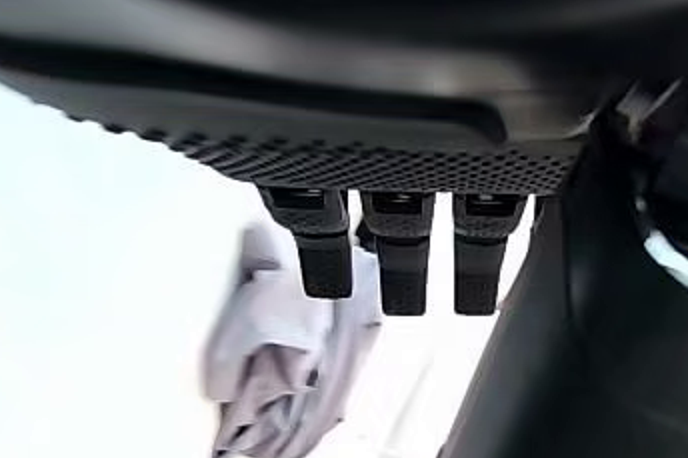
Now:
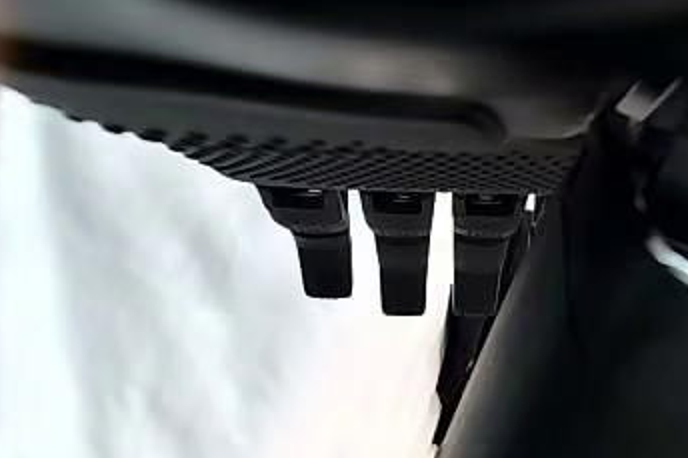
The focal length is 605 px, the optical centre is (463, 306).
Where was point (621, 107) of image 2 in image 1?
on the gripper
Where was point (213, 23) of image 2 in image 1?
on the gripper
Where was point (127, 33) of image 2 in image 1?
on the gripper
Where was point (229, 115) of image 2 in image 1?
on the gripper
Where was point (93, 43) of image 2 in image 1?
on the gripper
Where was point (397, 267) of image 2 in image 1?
on the gripper
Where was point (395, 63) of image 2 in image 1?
on the gripper
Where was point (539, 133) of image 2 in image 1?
on the gripper
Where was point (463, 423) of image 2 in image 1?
on the gripper
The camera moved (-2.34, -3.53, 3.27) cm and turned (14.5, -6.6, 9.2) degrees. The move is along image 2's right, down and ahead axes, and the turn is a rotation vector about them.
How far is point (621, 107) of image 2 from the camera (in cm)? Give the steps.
Same point in image 1: it moves with the camera, so can't triangulate
Depth by eye ≈ 6.3 cm
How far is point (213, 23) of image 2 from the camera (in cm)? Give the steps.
Same point in image 1: it moves with the camera, so can't triangulate
Depth by eye ≈ 5.1 cm
